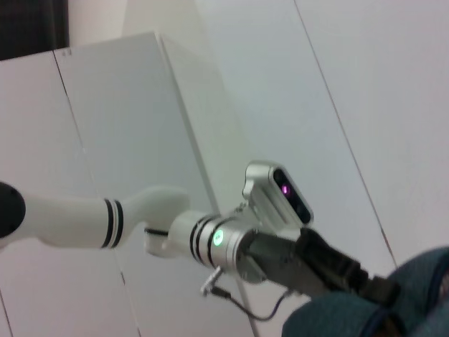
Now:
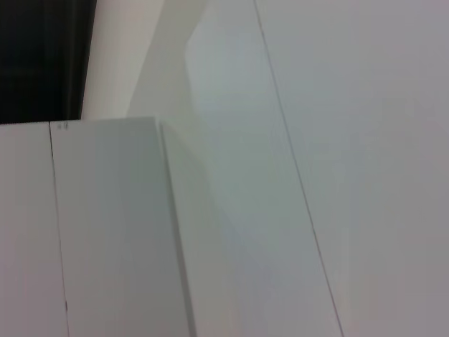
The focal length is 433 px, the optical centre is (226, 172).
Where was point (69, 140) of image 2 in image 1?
[76, 66]
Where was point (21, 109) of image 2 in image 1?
[7, 51]
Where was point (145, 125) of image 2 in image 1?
[146, 41]
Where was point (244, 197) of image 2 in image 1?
[260, 88]
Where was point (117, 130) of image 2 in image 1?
[120, 50]
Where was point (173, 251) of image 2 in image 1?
[194, 158]
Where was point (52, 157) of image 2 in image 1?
[64, 85]
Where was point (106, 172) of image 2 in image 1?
[118, 93]
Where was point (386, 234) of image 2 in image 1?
[399, 87]
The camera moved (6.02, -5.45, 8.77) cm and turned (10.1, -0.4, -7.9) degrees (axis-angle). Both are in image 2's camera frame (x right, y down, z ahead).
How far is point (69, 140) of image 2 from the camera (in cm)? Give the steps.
Match in image 1: (76, 66)
Lens distortion: small
Without the rotation = (76, 66) rotated by (-10.1, 0.4, 7.9) degrees = (94, 126)
Shift in x = 94 − 69 = 25 px
Pixels from centre = 94 − 226 = -132 px
Depth = (focal length × move right − pixels from centre × move ahead) / shift = (433 × 6.02 − (-132) × 8.77) / 25 = (2606.66 − (-1157.64)) / 25 = 3764.3 / 25 = 150.6 cm
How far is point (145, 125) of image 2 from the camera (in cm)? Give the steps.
Match in image 1: (146, 41)
Lens distortion: small
Without the rotation = (146, 41) rotated by (-10.1, 0.4, 7.9) degrees = (165, 112)
Shift in x = 165 − 145 = 20 px
Pixels from centre = 165 − 226 = -61 px
Depth = (focal length × move right − pixels from centre × move ahead) / shift = (433 × 6.02 − (-61) × 8.77) / 20 = (2606.66 − (-534.97)) / 20 = 3141.63 / 20 = 157.1 cm
